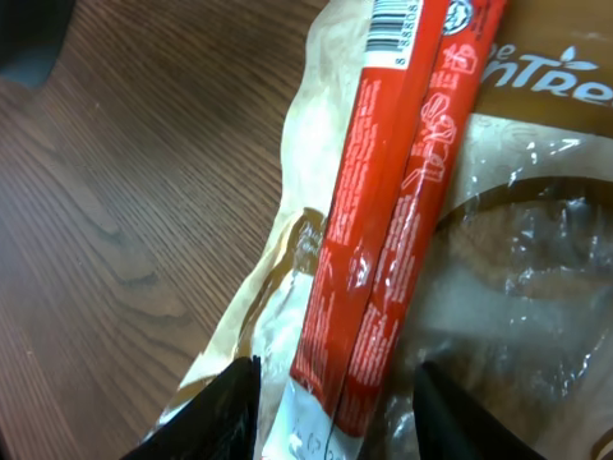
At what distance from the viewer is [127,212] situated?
228 mm

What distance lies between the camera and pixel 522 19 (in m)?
0.085

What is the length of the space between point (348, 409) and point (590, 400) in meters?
0.052

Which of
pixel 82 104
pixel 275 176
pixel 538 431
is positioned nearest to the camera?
pixel 538 431

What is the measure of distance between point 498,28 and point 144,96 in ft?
0.622

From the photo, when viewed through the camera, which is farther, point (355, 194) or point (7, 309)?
point (7, 309)

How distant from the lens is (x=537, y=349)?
83 mm

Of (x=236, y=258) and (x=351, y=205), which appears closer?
(x=351, y=205)

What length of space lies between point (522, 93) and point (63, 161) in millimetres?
278

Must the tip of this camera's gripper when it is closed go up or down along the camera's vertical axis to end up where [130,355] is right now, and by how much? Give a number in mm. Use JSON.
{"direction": "down", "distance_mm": 30}

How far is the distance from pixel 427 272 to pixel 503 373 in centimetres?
2.7

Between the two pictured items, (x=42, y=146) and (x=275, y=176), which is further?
(x=42, y=146)

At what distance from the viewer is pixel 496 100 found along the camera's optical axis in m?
0.085

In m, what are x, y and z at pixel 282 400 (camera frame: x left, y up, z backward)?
(0.006, -0.046, -0.112)

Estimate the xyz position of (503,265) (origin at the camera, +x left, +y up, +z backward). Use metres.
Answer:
(-0.042, -0.008, -0.085)

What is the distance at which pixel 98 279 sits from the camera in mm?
241

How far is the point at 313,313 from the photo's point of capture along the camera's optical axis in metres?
0.104

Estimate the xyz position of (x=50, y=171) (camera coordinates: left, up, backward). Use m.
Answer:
(0.168, 0.038, -0.286)

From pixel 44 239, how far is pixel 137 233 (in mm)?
107

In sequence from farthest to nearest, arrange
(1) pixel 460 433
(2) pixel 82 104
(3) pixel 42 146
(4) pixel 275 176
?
1. (3) pixel 42 146
2. (2) pixel 82 104
3. (4) pixel 275 176
4. (1) pixel 460 433

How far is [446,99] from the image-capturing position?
0.087 metres

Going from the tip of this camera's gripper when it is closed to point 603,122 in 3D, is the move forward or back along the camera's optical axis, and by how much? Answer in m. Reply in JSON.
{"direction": "back", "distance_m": 0.020}

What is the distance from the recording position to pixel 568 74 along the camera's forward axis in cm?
8.0

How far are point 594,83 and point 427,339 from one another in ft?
0.209

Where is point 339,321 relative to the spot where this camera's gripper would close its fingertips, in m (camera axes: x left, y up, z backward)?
(0.000, 0.013, -0.001)

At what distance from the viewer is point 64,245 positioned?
10.57 inches

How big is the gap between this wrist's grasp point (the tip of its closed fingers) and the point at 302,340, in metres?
0.016
